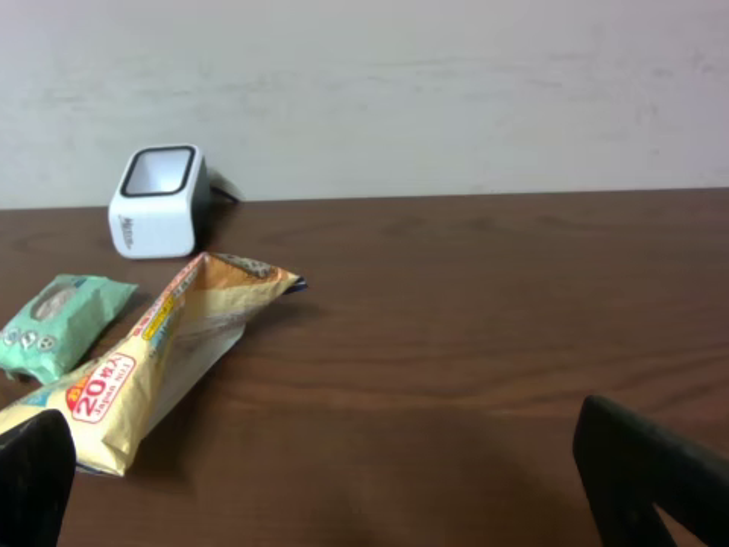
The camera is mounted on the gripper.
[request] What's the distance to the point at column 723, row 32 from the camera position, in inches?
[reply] The point at column 723, row 32 sits about 20.7 in away.
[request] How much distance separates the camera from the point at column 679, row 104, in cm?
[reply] It's 56.1 cm away.
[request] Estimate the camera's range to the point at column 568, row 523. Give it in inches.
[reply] The camera is 10.0 in from the point at column 568, row 523.
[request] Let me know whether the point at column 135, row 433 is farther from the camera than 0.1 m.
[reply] Yes.
